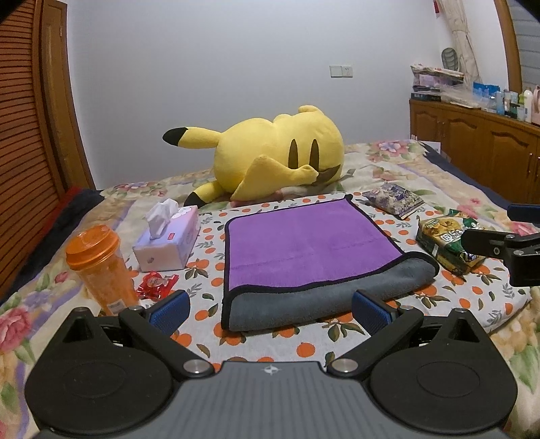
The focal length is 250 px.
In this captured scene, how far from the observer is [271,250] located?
44.4cm

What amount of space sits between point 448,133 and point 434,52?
35.50 inches

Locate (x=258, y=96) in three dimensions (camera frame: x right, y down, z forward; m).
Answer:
(-0.099, -0.948, 1.545)

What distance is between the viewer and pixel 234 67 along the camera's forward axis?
4.653 ft

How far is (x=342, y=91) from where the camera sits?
61.99 inches

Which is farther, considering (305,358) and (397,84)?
(397,84)

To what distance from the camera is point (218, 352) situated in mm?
272

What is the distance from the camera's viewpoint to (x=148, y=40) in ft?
3.931

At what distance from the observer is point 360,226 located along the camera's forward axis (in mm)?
482

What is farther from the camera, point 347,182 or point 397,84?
point 397,84

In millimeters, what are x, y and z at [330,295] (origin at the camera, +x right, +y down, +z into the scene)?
(75, 79, 312)

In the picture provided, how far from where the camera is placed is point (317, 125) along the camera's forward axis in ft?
2.193

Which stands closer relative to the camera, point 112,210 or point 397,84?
point 112,210

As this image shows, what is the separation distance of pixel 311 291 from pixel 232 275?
0.135 m

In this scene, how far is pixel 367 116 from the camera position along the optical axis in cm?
168.4

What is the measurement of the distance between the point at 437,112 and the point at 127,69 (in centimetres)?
223.1

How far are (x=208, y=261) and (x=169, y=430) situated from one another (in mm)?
414

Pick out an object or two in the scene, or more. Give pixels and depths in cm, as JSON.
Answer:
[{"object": "towel", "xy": [314, 250], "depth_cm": 42.9}, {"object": "orange-print cloth", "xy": [209, 250], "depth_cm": 47.5}, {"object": "bed", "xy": [398, 162], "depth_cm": 89.3}]
